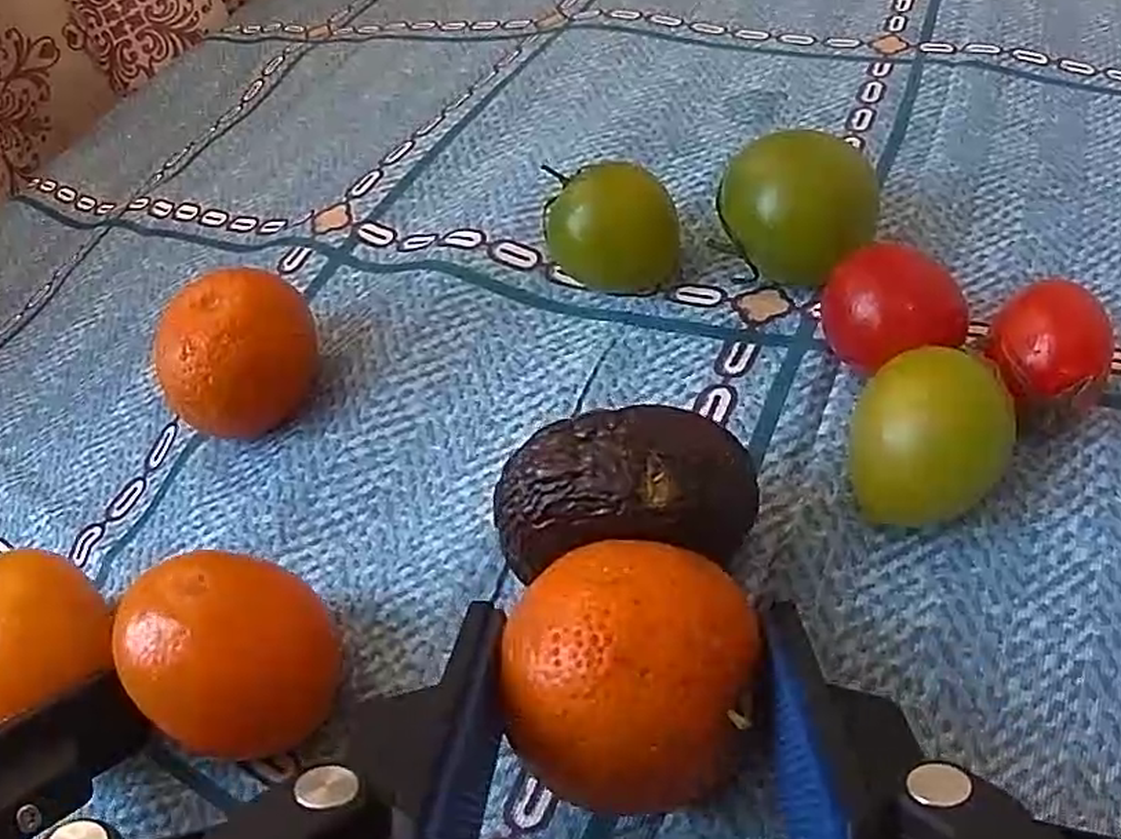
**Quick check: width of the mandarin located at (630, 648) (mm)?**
32 millimetres

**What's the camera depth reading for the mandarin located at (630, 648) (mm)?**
101 millimetres

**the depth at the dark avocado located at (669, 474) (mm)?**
119 millimetres

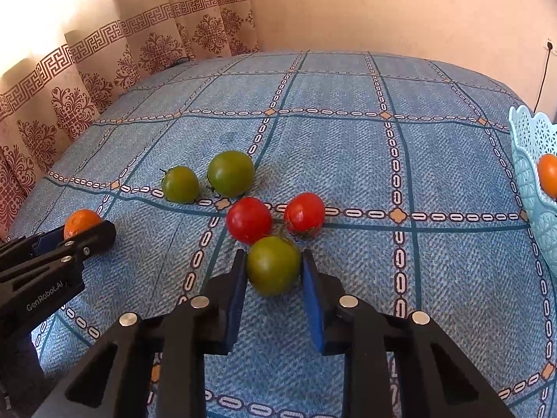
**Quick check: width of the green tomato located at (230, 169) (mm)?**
34 millimetres

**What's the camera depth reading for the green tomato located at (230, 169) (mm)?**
163 millimetres

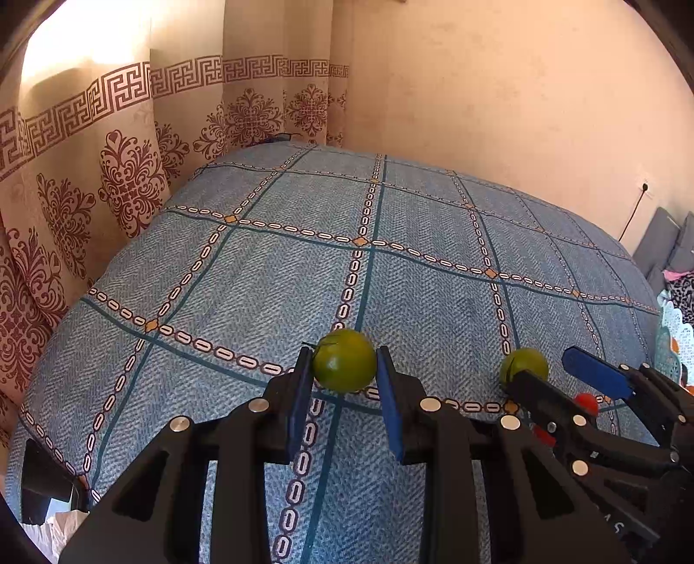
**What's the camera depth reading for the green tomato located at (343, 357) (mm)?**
108 millimetres

